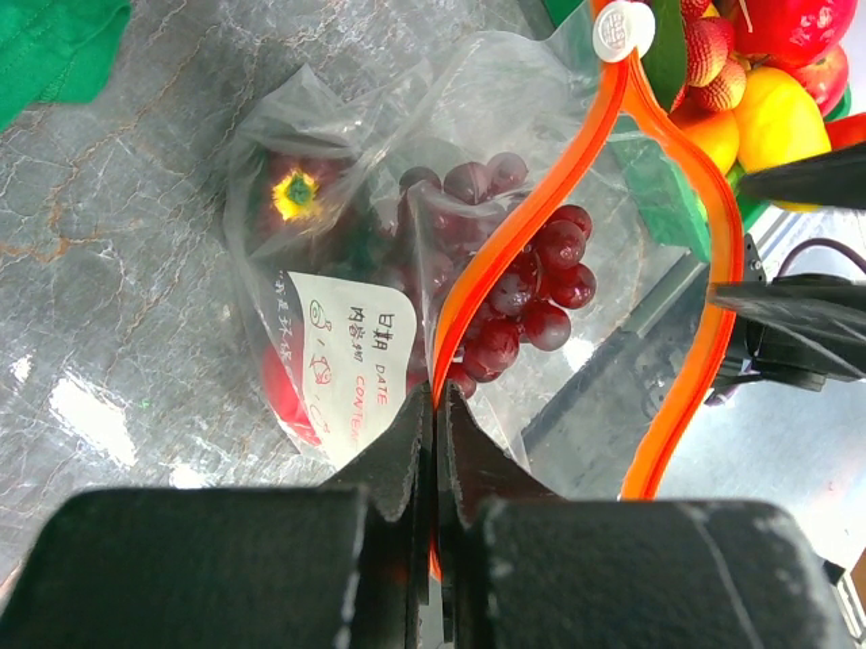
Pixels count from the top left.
<question>camera to the dark maroon round fruit at [545, 321] distance pls
a. 232 mm
b. 373 mm
c. 145 mm</question>
<answer>a</answer>
<question>What's the distance from my viewpoint to the red apple at [794, 33]?
a. 724 mm
b. 375 mm</question>
<answer>b</answer>
<question>Not the length, the width: how wide is the dark maroon round fruit at [545, 321]?
a. 9 mm
b. 44 mm
c. 96 mm
d. 20 mm</question>
<answer>d</answer>
